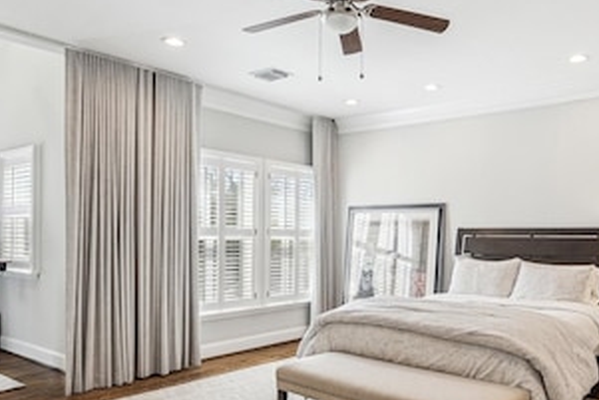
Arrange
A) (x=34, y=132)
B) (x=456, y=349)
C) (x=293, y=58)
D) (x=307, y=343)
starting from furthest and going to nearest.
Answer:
(x=34, y=132) > (x=293, y=58) > (x=307, y=343) > (x=456, y=349)

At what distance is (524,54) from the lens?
433 centimetres

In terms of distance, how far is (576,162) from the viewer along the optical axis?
4.92m

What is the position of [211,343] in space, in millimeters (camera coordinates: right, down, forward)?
(-897, 1562, 5796)

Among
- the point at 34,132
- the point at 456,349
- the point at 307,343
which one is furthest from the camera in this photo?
the point at 34,132

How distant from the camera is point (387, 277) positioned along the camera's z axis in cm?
626

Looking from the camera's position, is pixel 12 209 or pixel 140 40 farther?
pixel 12 209

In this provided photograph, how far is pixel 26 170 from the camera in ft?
19.9

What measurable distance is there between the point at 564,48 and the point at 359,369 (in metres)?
3.03

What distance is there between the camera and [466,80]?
5.11 metres

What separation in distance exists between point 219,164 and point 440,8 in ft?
10.4

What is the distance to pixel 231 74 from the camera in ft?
17.6

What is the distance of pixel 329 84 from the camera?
5.53 m

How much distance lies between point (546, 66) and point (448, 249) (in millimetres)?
2217

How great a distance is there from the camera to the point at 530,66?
15.1ft

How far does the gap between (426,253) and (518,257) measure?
116 cm

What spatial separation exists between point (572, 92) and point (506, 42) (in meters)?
1.36

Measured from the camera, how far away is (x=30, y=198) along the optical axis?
5.92m

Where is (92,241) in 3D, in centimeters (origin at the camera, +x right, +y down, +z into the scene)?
(-172, 38, 480)

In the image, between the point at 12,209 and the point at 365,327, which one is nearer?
the point at 365,327

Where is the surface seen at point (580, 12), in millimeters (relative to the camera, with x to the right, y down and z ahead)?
(1921, -1262, 3487)

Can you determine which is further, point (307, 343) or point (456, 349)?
point (307, 343)

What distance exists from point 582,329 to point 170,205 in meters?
3.78
